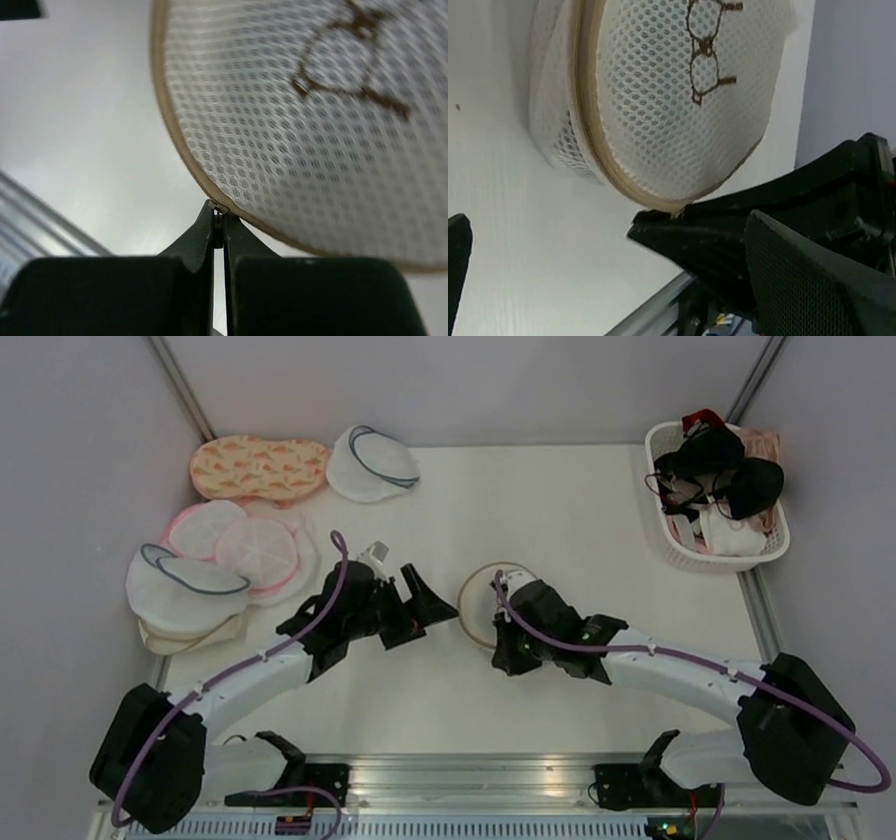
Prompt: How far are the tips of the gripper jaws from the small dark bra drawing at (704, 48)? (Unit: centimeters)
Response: 11.2

